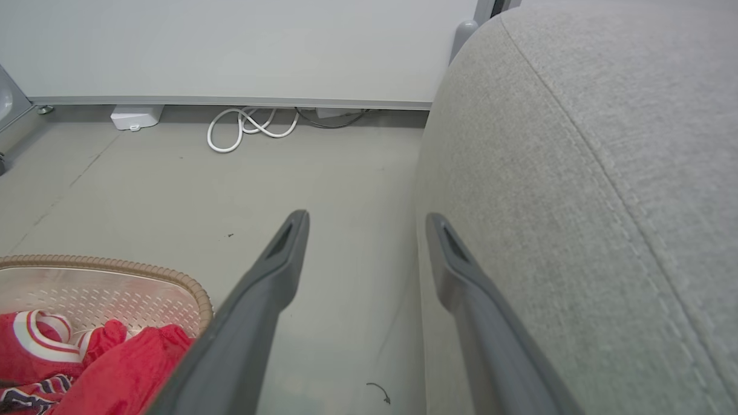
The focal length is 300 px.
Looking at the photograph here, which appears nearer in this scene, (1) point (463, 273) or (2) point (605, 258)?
(1) point (463, 273)

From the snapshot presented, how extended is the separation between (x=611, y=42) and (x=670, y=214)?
0.438 ft

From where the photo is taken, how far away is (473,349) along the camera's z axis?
0.215 ft

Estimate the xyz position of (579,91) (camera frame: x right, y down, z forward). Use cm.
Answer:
(11.2, -6.2, 15.4)

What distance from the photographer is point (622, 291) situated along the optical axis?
9.7 centimetres

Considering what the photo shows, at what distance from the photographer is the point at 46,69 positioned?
56.3cm

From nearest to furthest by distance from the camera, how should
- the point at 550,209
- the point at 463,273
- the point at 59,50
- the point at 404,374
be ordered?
the point at 463,273 → the point at 550,209 → the point at 404,374 → the point at 59,50

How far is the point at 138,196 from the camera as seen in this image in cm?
53.6

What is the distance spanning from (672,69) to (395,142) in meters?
0.53

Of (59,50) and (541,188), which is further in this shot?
(59,50)

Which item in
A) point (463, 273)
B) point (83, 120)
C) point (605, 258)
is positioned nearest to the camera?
point (463, 273)

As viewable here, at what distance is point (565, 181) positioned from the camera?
13.0 centimetres

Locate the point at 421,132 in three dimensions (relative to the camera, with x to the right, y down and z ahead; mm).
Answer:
(122, -176, 691)

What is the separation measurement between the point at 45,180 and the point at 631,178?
86.5cm

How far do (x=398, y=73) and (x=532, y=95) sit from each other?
45.4 cm

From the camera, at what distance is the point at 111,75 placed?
1.892 feet

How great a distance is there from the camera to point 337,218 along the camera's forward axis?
20.47 inches

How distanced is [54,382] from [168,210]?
317mm

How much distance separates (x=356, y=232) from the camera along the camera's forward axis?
50.2 cm

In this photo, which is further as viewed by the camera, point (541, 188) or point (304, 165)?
point (304, 165)

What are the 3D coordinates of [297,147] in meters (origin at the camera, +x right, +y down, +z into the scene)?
(-0.156, -0.130, 0.640)

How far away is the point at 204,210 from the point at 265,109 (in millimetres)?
315

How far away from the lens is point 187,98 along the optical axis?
619 millimetres
